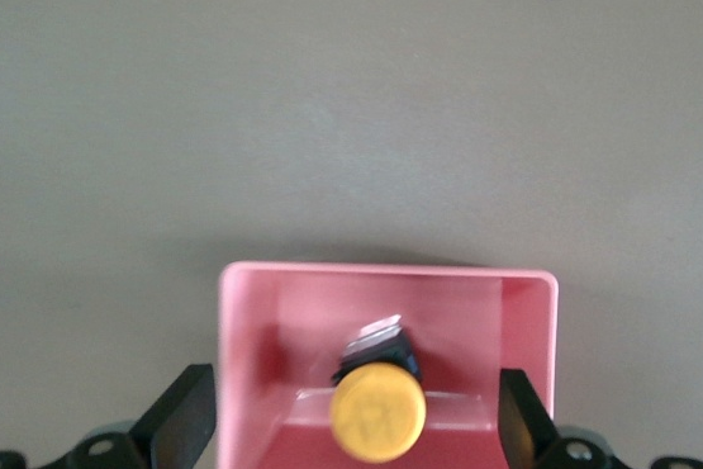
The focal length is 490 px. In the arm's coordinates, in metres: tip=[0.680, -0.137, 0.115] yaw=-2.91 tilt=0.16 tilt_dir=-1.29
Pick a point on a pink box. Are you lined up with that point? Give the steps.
Pink box: pixel (530, 316)
Spot straight below the gripper: (373, 316)
Error right in the image ≈ 0.077 m
Error up in the image ≈ 0.008 m
Image right, in the arm's axes = (cos(yaw), sin(yaw)) = (cos(-2.91), sin(-2.91)) = (-0.973, -0.230)
Image up, in the arm's axes = (-sin(yaw), cos(yaw)) = (0.230, -0.973)
Move = error right × image right + error up × image up = 0.077 × (-0.973, -0.230) + 0.008 × (0.230, -0.973) = (-0.073, -0.025) m
Goal = tip + move = (0.680, -0.137) + (-0.073, -0.025) = (0.607, -0.162) m
Distance to move = √((-0.073)² + (-0.025)²) = 0.077 m
Lined up (within 0.02 m)? 0.077 ≥ 0.02, so no
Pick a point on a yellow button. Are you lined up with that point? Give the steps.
Yellow button: pixel (379, 410)
Spot straight below the gripper: (373, 316)
Error right in the image ≈ 0.005 m
Error up in the image ≈ -0.022 m
Image right, in the arm's axes = (cos(yaw), sin(yaw)) = (cos(-2.91), sin(-2.91)) = (-0.973, -0.230)
Image up, in the arm's axes = (-sin(yaw), cos(yaw)) = (0.230, -0.973)
Move = error right × image right + error up × image up = 0.005 × (-0.973, -0.230) + (-0.022) × (0.230, -0.973) = (-0.010, 0.020) m
Goal = tip + move = (0.680, -0.137) + (-0.010, 0.020) = (0.670, -0.117) m
Distance to move = √((-0.010)² + 0.020²) = 0.022 m
Lined up (within 0.02 m)? 0.022 ≥ 0.02, so no
